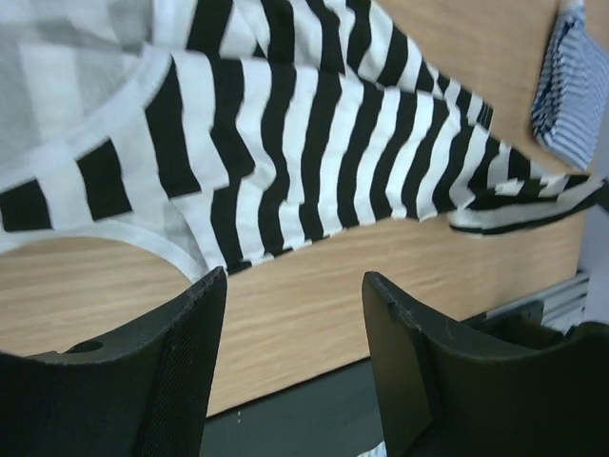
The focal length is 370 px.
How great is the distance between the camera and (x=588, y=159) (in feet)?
1.839

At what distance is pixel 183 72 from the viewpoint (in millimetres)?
188

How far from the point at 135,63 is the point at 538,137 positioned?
0.490 metres

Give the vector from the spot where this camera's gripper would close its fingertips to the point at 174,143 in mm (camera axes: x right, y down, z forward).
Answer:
(-67, -65, 50)

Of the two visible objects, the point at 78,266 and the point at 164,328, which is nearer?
the point at 164,328

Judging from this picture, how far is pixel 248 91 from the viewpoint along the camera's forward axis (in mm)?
217

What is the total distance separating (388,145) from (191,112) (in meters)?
0.170

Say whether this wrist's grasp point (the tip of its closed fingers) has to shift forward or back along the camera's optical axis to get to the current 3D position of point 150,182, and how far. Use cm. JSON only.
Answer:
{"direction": "forward", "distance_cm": 4.8}

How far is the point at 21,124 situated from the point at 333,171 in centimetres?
20.1

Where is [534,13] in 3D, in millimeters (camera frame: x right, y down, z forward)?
(279, -264, 451)

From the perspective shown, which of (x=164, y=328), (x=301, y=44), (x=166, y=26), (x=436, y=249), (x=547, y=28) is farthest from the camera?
(x=547, y=28)

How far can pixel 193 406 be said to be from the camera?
0.098 metres

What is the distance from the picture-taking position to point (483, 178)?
0.361 meters

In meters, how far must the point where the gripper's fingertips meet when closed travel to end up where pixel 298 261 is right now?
0.158

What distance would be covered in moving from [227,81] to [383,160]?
0.160 meters

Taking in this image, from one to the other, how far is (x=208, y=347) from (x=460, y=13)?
405 millimetres

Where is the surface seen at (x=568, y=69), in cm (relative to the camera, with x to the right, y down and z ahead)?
(33.4, -20.4, 46.9)

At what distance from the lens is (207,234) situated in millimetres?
250

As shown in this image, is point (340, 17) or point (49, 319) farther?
point (340, 17)

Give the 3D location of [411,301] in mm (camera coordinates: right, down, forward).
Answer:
(30, 20, 106)

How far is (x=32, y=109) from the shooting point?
0.166 metres

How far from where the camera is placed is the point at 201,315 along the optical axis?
0.346ft

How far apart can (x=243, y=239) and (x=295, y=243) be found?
4.6 centimetres

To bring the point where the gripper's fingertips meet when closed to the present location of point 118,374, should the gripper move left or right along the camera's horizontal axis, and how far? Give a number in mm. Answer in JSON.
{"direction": "left", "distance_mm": 26}

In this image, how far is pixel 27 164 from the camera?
17.5cm

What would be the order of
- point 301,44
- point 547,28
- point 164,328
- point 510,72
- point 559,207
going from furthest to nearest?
point 547,28 → point 510,72 → point 559,207 → point 301,44 → point 164,328

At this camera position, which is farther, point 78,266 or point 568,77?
point 568,77
